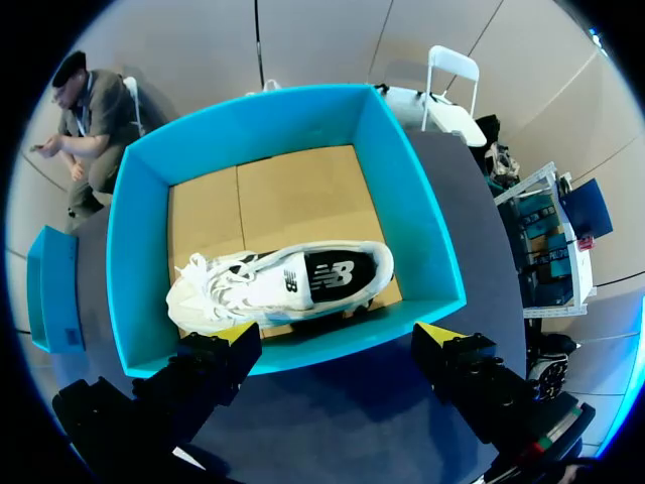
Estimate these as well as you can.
> The turquoise cardboard shoebox at (x=423, y=242) vs the point at (x=288, y=332): is the first one nearer the camera?
yes
> The point at (x=297, y=112) vs the point at (x=487, y=236): is the first one nearer the camera?
yes
> The point at (x=243, y=225) vs the point at (x=330, y=356): is the first one nearer the camera?
no
